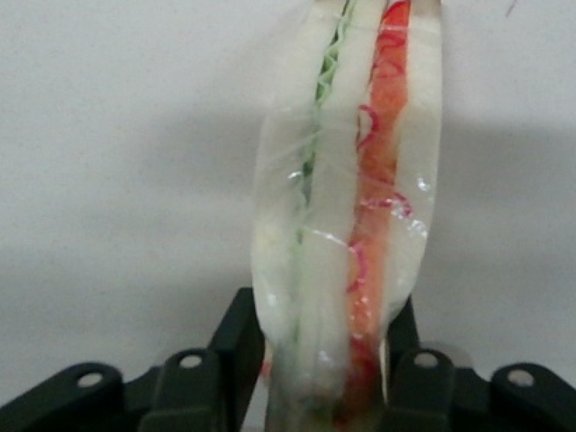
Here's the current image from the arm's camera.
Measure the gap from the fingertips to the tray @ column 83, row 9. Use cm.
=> 13.7 cm
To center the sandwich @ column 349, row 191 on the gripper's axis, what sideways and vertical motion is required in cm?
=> Right 0.8 cm and up 4.4 cm
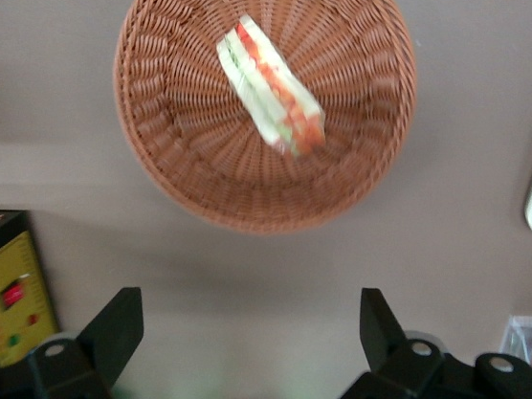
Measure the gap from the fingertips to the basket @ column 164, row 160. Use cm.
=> 27.3 cm
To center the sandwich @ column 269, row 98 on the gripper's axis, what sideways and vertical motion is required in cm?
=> Right 0.3 cm and up 9.0 cm
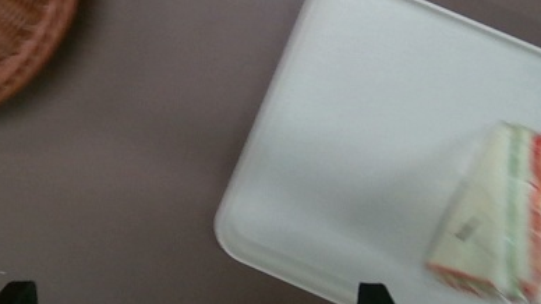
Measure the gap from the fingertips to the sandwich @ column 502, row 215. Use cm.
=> 36.7 cm
